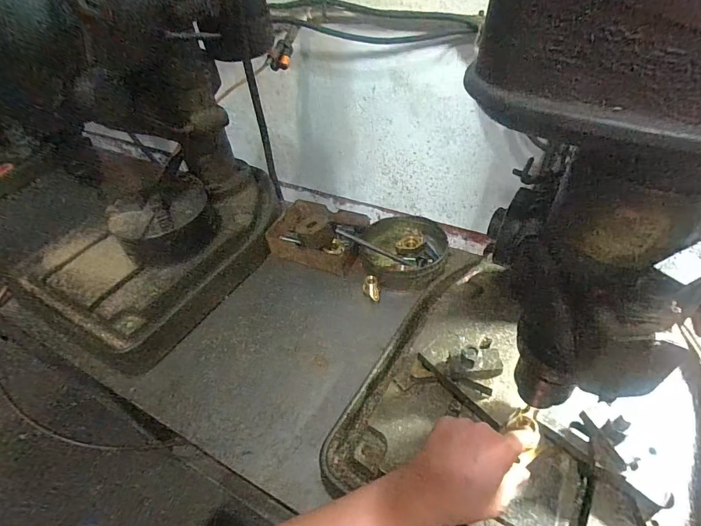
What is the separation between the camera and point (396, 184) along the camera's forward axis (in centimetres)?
146.5

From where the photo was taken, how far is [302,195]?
176.4cm

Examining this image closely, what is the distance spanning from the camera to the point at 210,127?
2.446 ft

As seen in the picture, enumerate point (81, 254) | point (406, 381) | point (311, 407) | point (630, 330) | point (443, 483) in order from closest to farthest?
point (630, 330) < point (443, 483) < point (406, 381) < point (311, 407) < point (81, 254)

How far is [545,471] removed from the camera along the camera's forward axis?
40.1 centimetres

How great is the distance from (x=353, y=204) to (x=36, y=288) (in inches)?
44.51

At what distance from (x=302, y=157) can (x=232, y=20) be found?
99.0cm

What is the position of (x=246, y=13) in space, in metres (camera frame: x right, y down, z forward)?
(-0.178, -0.430, 0.679)

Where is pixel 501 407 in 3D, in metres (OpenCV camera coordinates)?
(0.162, 0.156, 0.424)

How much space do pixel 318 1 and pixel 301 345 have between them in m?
1.032

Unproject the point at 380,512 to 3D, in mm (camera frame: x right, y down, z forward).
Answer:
(25, 202, 319)

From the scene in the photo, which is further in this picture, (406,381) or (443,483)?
(406,381)

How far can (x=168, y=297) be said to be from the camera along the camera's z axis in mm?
669

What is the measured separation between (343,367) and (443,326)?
165 mm

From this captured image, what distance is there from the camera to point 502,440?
0.337 meters

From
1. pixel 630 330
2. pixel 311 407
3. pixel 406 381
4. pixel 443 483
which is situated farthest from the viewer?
pixel 311 407

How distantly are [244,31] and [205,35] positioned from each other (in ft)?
0.228

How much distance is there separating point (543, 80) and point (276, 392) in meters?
0.539

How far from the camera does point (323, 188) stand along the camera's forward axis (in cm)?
170.3

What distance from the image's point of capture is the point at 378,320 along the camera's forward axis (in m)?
0.657

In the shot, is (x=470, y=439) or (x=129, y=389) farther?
(x=129, y=389)

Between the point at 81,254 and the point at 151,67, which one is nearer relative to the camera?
the point at 151,67

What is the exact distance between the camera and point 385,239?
0.795 meters
